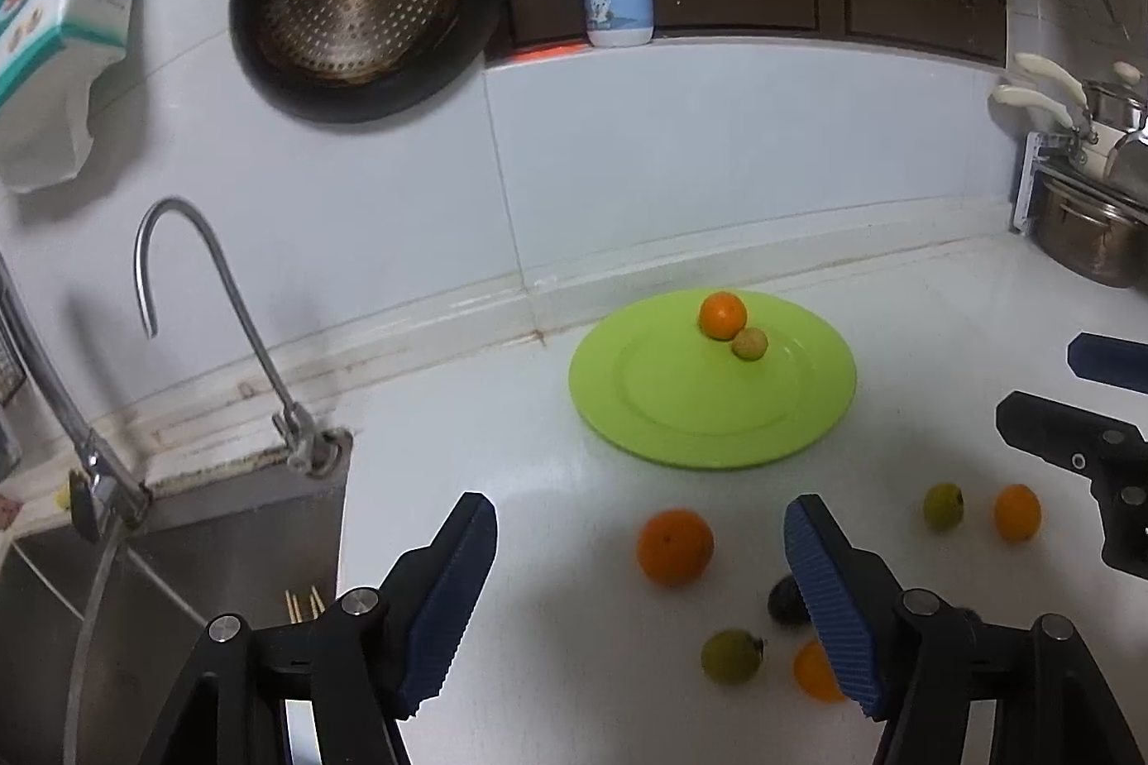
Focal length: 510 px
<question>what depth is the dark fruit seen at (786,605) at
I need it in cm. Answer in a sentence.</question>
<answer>The range from the camera to the dark fruit seen at (786,605) is 21.9 centimeters.</answer>
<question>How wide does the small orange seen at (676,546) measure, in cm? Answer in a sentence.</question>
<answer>In reality, the small orange seen at (676,546) is 3.9 centimeters wide.</answer>
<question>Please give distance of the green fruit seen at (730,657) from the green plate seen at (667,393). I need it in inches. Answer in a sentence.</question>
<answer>A straight line from the green fruit seen at (730,657) to the green plate seen at (667,393) would be 8.4 inches long.</answer>
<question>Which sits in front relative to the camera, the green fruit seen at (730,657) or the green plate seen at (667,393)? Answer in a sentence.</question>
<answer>In the depth comparison of the green fruit seen at (730,657) and the green plate seen at (667,393), the closer one is the green fruit.</answer>
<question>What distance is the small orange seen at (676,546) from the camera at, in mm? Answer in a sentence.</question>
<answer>The small orange seen at (676,546) appears at a camera distance of 241 millimeters.</answer>
